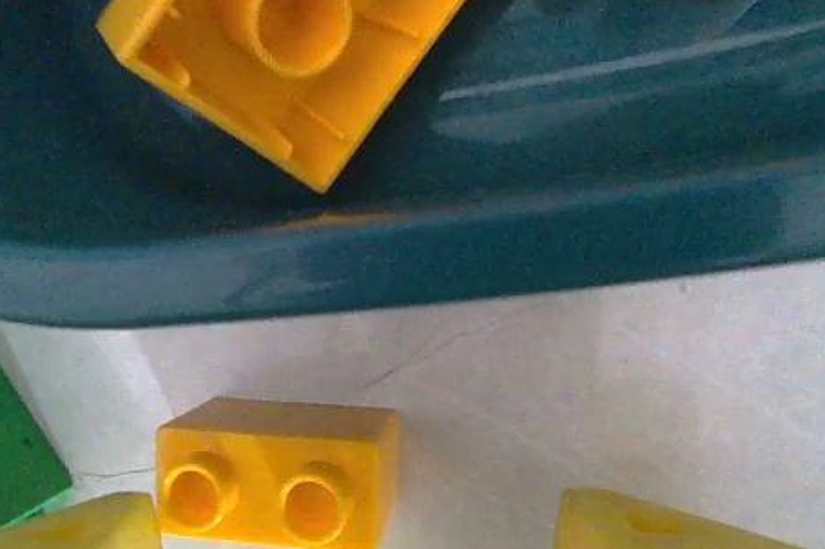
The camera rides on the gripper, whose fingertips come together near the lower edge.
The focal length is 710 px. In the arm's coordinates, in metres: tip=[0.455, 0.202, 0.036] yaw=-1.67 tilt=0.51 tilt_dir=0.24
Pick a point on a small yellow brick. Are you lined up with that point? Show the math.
Small yellow brick: at (280, 475)
Going straight down, the gripper lands at: (355, 526)
Offset right in the picture ≈ -0.010 m
Offset up in the picture ≈ 0.006 m
Picture right, in the arm's axes = (cos(yaw), sin(yaw)) = (cos(-1.67), sin(-1.67)) = (-0.099, -0.995)
Picture up, in the arm's axes = (-sin(yaw), cos(yaw)) = (0.995, -0.099)
Move = offset right × picture right + offset up × picture up = -0.010 × (-0.099, -0.995) + 0.006 × (0.995, -0.099) = (0.007, 0.009) m
Target = tip + move = (0.455, 0.202) + (0.007, 0.009) = (0.462, 0.211) m
Distance to move = √(0.007² + 0.009²) = 0.011 m
Lined up (within 0.02 m)? 0.011 < 0.02, so yes
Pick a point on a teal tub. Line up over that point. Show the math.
Teal tub: at (497, 221)
Going straight down, the gripper lands at: (355, 526)
Offset right in the picture ≈ 0.019 m
Offset up in the picture ≈ 0.036 m
Picture right, in the arm's axes = (cos(yaw), sin(yaw)) = (cos(-1.67), sin(-1.67)) = (-0.099, -0.995)
Picture up, in the arm's axes = (-sin(yaw), cos(yaw)) = (0.995, -0.099)
Move = offset right × picture right + offset up × picture up = 0.019 × (-0.099, -0.995) + 0.036 × (0.995, -0.099) = (0.034, -0.022) m
Target = tip + move = (0.455, 0.202) + (0.034, -0.022) = (0.489, 0.180) m
Distance to move = √(0.034² + (-0.022)²) = 0.040 m
Lined up to begin with (within 0.02 m)? 0.040 ≥ 0.02, so no
